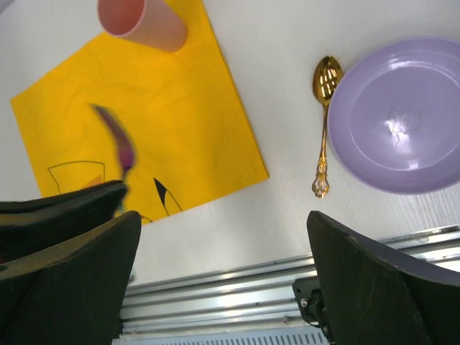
Which way should the cup slide to reach the farther side edge of the photo, right or left?
right
Of left or right, which half of the picture contains the cup?
left
